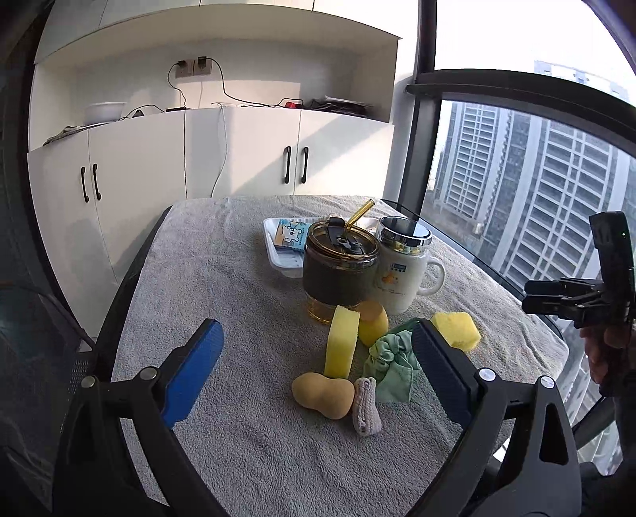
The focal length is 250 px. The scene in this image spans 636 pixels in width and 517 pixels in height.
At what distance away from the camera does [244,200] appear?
68.1 centimetres

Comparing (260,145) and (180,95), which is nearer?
(260,145)

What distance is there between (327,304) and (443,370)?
0.20 meters

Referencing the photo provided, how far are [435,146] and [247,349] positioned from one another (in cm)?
97.3

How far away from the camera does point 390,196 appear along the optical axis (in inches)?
38.79

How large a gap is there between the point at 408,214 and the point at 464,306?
1.536 feet

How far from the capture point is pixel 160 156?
62.7 cm

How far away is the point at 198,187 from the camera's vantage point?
727 millimetres

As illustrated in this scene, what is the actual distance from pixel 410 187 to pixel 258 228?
0.68 meters

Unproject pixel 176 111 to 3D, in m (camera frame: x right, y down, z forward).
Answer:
(-0.430, -0.440, 0.577)

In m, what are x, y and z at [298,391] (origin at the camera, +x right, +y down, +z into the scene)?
(-0.015, 0.120, 0.191)

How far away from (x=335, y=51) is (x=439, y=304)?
126.0 centimetres

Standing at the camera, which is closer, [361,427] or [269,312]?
[361,427]

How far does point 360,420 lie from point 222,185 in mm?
771

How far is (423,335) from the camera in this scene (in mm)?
96

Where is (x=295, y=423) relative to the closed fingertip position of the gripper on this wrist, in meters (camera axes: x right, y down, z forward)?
(-0.018, 0.118, 0.053)

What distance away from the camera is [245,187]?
2.570 feet

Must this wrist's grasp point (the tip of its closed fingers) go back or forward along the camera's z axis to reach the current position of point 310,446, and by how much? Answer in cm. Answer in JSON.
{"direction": "forward", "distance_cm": 3.3}

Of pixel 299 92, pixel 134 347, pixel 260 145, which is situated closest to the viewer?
pixel 134 347

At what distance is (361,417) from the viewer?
6.87 inches

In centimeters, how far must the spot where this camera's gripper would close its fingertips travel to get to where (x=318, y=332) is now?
16.8

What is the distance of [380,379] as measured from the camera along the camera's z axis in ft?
0.70

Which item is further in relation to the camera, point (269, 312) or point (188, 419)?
point (269, 312)

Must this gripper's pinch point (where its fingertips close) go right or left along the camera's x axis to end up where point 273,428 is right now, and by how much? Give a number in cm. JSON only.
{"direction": "left", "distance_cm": 3.7}

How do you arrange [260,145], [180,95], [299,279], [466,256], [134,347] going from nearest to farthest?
1. [134,347]
2. [299,279]
3. [466,256]
4. [260,145]
5. [180,95]

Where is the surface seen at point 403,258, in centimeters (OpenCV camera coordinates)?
(10.6, 0.6, 28.4)

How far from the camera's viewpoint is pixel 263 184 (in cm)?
80.0
